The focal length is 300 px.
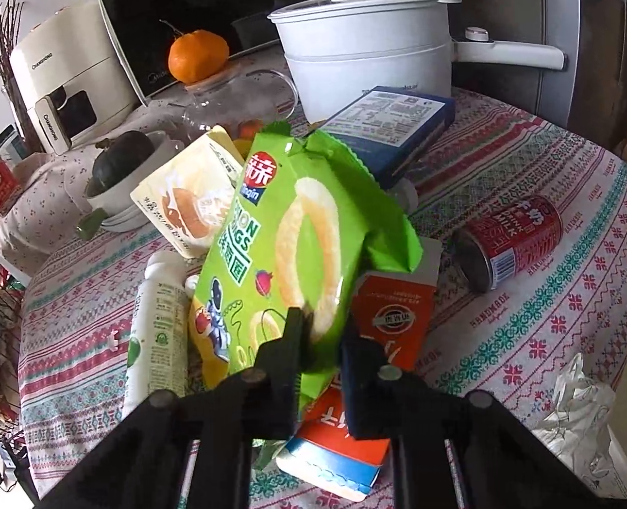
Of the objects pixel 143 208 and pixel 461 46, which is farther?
pixel 461 46

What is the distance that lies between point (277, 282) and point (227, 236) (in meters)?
0.055

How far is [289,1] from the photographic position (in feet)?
1.170

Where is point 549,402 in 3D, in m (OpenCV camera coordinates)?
(0.156, 0.101, 0.134)

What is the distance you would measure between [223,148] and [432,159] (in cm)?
23.3

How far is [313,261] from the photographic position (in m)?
0.112

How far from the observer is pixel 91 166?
0.403 meters

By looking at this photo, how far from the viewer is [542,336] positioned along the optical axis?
0.163m

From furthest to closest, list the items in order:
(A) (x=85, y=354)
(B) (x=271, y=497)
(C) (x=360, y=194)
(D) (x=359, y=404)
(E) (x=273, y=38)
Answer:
(E) (x=273, y=38) → (A) (x=85, y=354) → (B) (x=271, y=497) → (C) (x=360, y=194) → (D) (x=359, y=404)

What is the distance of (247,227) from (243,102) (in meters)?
0.287

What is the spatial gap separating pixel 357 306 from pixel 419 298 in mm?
41

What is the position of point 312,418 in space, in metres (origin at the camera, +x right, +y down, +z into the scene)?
(-0.001, 0.094, 0.153)

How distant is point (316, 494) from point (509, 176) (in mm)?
335

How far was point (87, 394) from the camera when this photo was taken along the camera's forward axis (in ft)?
0.680

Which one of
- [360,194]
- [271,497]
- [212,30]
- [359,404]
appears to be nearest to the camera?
[359,404]

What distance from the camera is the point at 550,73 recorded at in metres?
0.312

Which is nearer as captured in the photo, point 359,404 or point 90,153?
point 359,404

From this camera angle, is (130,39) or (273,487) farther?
(130,39)

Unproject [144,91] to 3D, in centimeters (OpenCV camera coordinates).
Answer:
(-26.7, -25.0, 36.0)

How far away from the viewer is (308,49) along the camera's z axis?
270mm

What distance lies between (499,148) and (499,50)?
156mm

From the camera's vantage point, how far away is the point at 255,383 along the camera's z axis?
76mm

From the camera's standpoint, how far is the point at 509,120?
31.4cm
